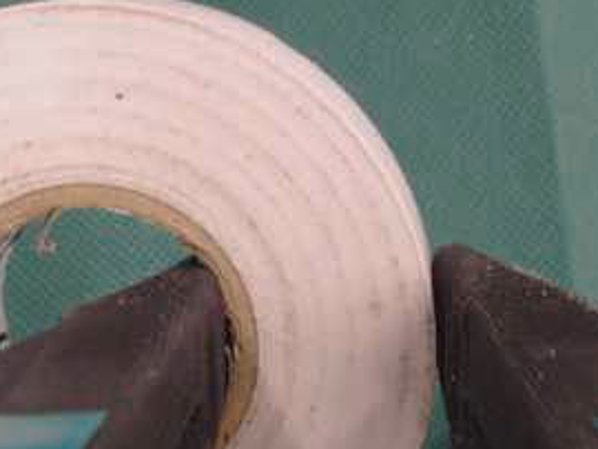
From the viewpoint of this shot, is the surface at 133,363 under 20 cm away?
yes

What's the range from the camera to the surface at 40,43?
14.0 cm

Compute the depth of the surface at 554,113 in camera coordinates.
23.6 cm

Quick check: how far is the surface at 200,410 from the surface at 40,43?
3.9 cm

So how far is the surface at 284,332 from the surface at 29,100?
3.5 cm

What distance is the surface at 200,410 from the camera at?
13.4 cm

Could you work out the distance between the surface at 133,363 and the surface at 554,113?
13.9 cm

